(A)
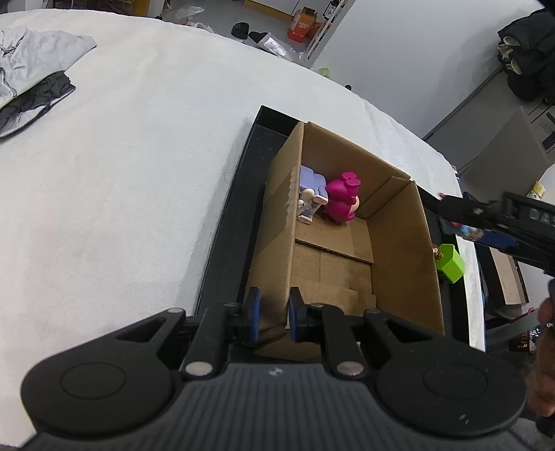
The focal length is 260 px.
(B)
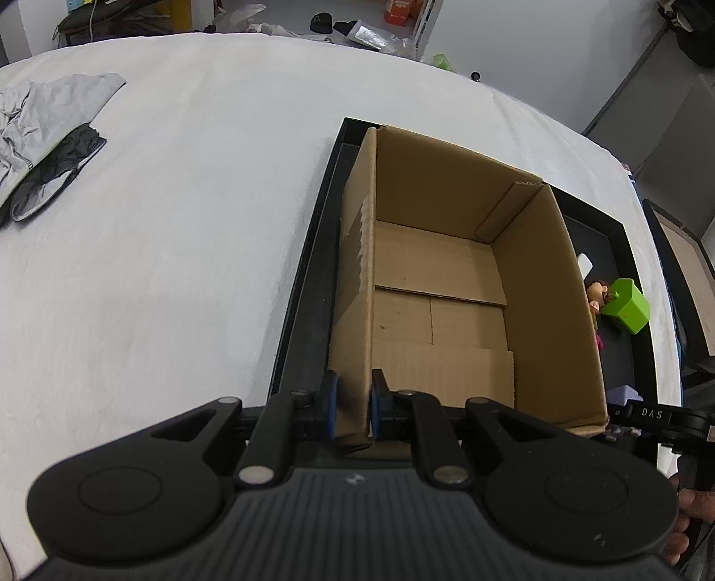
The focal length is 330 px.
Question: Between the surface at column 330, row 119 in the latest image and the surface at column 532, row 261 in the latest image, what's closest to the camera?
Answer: The surface at column 532, row 261 in the latest image

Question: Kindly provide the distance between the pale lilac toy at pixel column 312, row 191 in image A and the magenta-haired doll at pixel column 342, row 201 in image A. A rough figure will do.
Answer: ~4 cm

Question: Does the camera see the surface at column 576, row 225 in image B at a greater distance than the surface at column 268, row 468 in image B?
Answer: Yep

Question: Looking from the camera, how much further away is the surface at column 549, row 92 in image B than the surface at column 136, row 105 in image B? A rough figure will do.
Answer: ~79 cm

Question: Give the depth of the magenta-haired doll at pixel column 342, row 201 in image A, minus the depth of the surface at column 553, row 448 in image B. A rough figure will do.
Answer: 21 cm

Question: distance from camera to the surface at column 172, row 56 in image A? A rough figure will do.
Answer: ~36 cm

